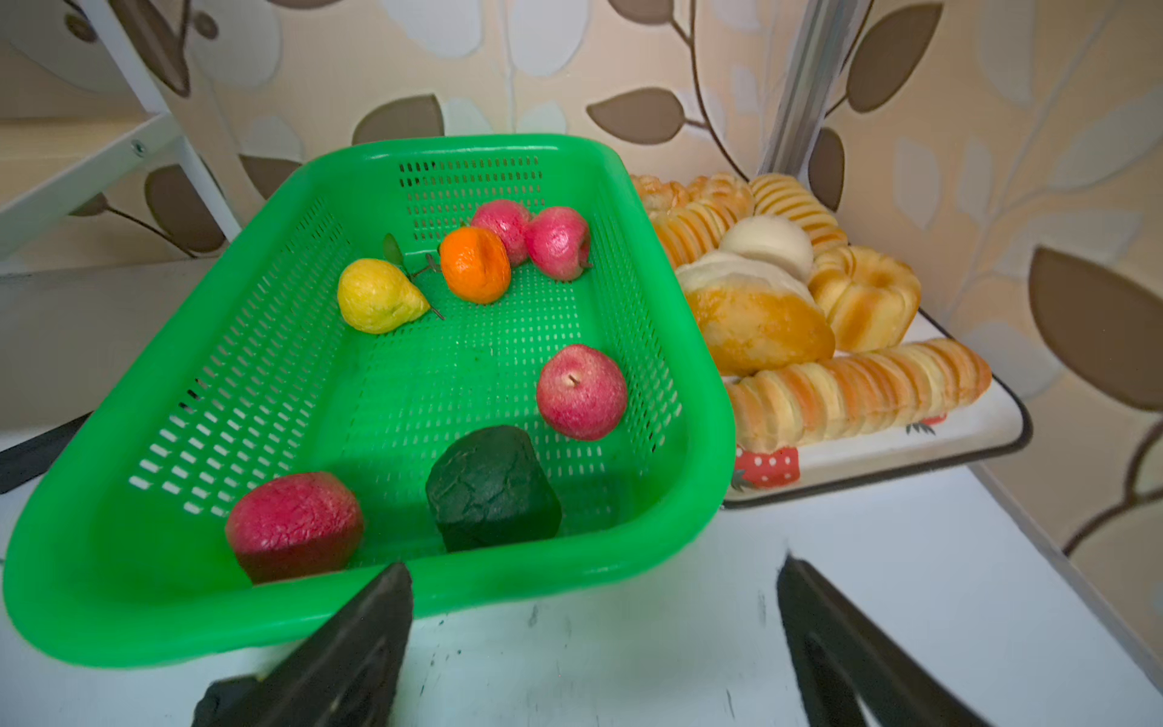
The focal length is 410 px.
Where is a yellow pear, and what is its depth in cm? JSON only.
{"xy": [377, 295], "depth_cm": 30.5}
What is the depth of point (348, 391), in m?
0.295
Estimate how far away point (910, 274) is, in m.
0.323
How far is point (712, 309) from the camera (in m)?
0.286
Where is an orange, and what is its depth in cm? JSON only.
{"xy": [474, 264], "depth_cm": 32.7}
